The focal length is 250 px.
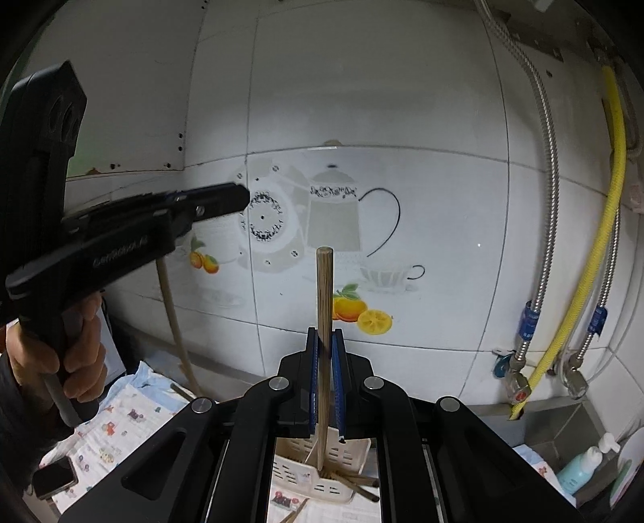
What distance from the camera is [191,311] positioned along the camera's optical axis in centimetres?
41.6

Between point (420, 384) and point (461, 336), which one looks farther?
point (420, 384)

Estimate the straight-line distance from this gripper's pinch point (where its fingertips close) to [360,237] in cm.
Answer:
18.4

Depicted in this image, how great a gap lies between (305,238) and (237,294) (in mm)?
145

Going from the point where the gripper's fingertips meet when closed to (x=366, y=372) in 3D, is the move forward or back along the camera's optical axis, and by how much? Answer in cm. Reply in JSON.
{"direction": "back", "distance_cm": 4.0}

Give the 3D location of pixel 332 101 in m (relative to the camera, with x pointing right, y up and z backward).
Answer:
(0.014, 0.206, -0.245)

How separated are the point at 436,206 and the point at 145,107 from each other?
0.408 m

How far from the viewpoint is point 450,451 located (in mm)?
48

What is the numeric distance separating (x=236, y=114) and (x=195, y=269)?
25.5 centimetres

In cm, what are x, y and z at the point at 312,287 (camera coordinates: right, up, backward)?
(-1.2, -1.8, -32.7)

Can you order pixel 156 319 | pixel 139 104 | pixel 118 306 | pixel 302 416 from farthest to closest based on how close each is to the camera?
1. pixel 118 306
2. pixel 156 319
3. pixel 139 104
4. pixel 302 416

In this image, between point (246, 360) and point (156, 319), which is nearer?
point (246, 360)

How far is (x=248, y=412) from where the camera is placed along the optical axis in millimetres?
64

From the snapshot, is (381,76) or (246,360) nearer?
(381,76)

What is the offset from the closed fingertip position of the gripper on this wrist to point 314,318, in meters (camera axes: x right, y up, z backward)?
(-0.011, -0.026, -0.212)

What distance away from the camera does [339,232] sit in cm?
29.4

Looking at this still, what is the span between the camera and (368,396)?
0.075 meters

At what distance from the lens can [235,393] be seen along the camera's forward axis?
0.407 meters

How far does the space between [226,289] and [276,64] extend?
34.6cm

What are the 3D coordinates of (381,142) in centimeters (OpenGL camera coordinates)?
(6.8, 14.8, -24.7)

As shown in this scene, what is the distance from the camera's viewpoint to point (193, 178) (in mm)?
329

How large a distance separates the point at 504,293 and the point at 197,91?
54.0cm

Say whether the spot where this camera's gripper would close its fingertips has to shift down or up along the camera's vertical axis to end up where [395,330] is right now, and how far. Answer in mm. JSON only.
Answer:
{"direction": "down", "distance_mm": 39}

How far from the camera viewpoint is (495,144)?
0.674ft

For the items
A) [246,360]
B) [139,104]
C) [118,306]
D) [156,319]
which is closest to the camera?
[139,104]

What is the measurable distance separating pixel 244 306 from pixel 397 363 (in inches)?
9.63

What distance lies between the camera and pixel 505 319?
0.261 metres
